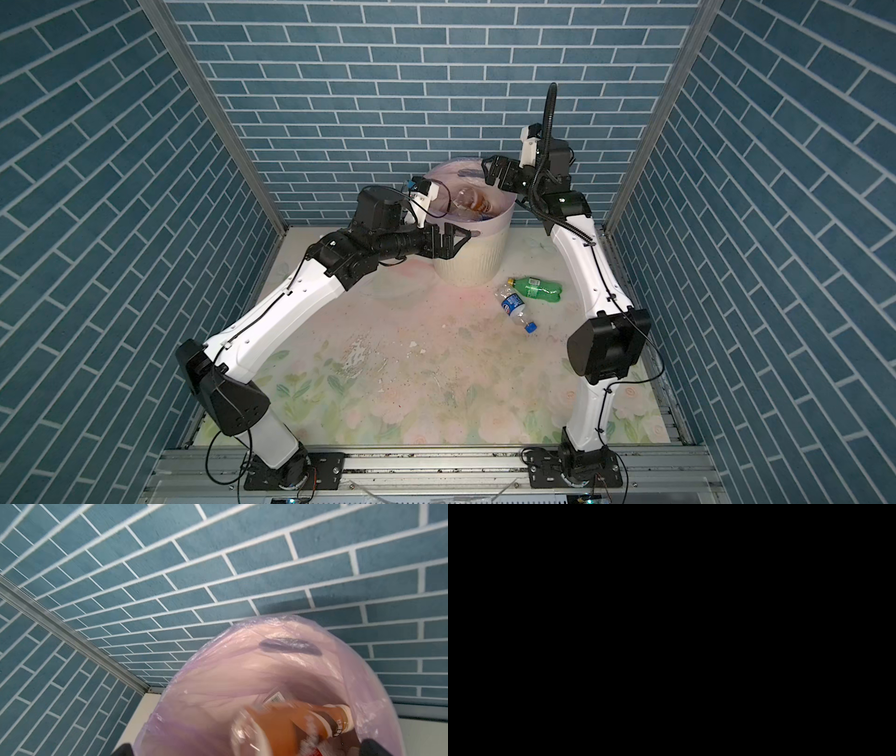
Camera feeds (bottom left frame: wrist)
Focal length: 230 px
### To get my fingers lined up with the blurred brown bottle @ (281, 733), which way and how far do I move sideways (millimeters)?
right by 36 mm

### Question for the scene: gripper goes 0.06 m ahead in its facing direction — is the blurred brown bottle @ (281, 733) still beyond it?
yes

